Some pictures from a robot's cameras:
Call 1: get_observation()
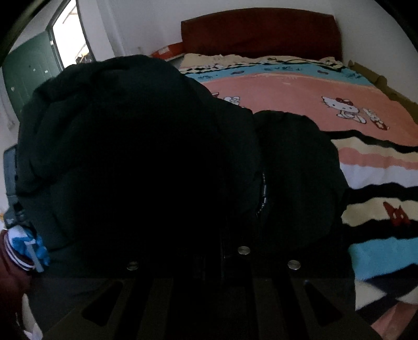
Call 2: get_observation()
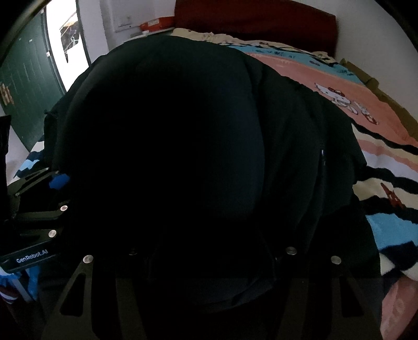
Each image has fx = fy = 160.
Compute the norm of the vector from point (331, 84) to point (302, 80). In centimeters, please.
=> roughly 19.1 centimetres
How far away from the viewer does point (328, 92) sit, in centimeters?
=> roughly 40.2 centimetres
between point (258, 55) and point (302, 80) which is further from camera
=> point (258, 55)
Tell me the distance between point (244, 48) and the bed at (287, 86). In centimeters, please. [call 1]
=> roughly 88.2 centimetres
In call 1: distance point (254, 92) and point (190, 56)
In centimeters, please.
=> roughly 108.7 centimetres
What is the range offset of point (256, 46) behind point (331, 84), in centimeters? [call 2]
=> roughly 31.3 centimetres
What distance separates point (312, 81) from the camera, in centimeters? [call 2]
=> roughly 45.2 centimetres
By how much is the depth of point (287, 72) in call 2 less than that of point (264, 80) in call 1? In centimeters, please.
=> 14.7 centimetres
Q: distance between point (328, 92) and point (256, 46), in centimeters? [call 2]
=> roughly 70.3 centimetres
